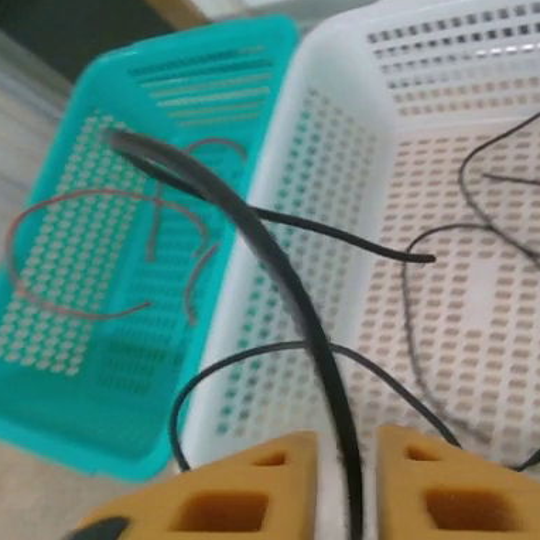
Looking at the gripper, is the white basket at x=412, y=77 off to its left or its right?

right

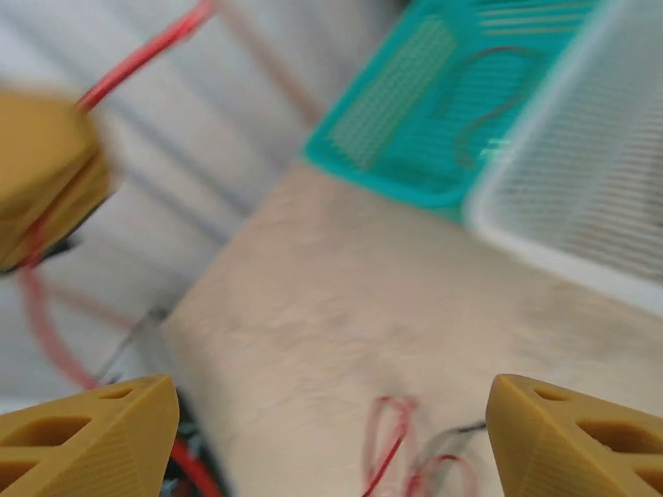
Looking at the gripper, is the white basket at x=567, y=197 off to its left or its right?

right

